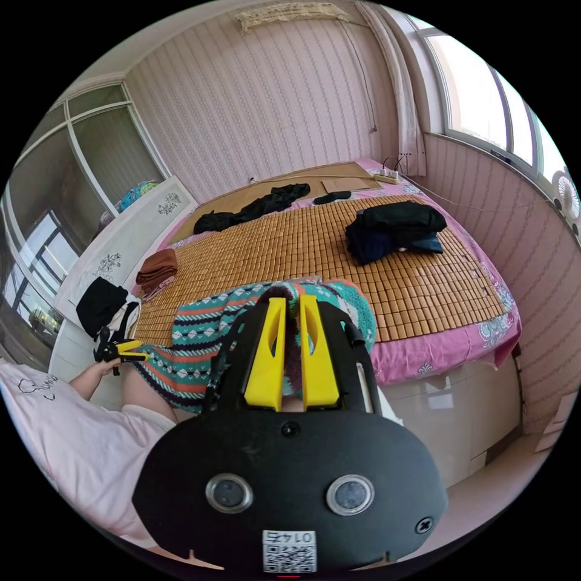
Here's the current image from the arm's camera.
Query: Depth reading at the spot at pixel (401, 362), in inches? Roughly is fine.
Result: 16 inches.
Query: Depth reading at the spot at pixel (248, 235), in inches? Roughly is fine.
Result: 39 inches.
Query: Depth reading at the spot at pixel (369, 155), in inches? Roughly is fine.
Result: 61 inches.
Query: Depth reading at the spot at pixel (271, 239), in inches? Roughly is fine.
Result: 35 inches.
